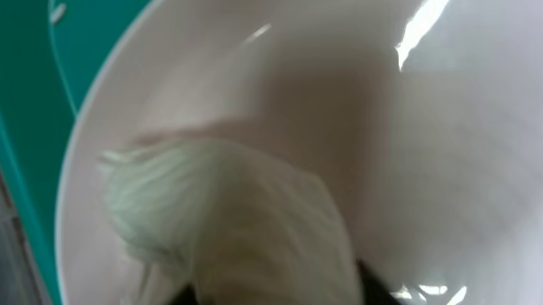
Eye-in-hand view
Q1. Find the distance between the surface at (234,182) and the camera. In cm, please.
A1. I'd say 8.0 centimeters.

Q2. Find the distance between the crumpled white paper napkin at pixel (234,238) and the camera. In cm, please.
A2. About 7.3 centimeters.

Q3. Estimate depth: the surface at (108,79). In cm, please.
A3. 8.1 centimeters from the camera.

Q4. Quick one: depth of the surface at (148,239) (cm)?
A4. Roughly 9.0 centimeters from the viewpoint.

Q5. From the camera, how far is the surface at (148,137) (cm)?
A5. Around 9.0 centimeters.

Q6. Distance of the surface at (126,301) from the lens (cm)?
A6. Maybe 10.4 centimeters.

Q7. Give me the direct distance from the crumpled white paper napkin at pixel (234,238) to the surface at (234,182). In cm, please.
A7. Around 1.3 centimeters, point to point.

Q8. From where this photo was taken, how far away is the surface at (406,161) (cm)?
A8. 8.9 centimeters, roughly.

